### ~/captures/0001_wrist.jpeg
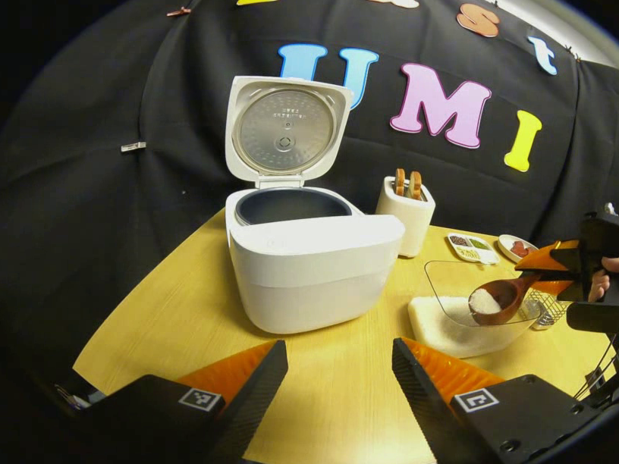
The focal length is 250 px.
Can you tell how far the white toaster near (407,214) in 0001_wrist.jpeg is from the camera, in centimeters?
50.0cm
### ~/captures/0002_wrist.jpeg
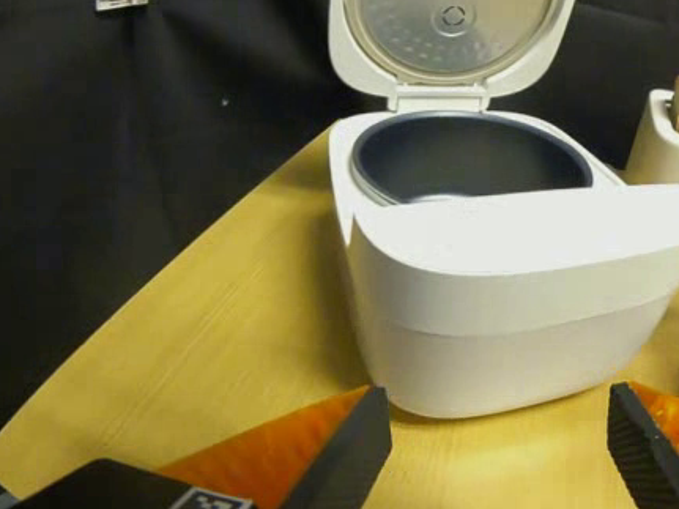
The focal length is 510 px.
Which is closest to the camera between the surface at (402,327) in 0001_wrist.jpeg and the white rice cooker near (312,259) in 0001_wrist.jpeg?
the white rice cooker near (312,259) in 0001_wrist.jpeg
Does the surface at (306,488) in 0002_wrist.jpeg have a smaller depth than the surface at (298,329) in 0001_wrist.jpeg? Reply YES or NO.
YES
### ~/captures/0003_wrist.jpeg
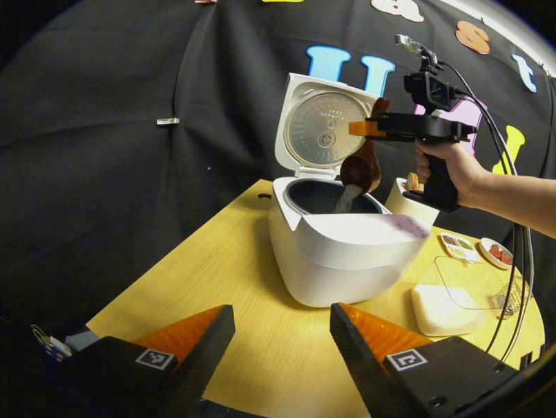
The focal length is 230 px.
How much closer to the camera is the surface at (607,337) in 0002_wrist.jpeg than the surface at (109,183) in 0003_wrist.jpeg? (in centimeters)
29.8cm
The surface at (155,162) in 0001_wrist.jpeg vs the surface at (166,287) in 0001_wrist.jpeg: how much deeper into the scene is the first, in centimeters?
34.5cm
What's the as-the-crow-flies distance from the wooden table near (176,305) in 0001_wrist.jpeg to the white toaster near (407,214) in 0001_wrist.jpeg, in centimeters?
51.0cm
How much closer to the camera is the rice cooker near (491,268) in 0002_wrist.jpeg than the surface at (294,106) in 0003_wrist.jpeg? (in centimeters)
16.2cm
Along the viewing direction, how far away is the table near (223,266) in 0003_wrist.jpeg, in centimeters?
41.2cm
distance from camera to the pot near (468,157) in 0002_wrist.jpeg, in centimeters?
46.3cm
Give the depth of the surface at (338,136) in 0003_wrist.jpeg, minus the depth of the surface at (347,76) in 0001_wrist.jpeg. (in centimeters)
-15.6cm
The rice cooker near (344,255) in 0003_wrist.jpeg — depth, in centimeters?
26.0cm
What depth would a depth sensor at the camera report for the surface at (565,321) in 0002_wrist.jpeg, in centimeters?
26.7cm
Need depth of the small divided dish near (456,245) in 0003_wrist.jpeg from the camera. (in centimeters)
56.7cm
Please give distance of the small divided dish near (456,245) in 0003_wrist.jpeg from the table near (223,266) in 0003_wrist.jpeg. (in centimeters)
74.2cm
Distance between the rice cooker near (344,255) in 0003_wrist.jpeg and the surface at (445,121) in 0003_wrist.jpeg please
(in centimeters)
22.6cm
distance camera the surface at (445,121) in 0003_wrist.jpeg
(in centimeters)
18.0cm
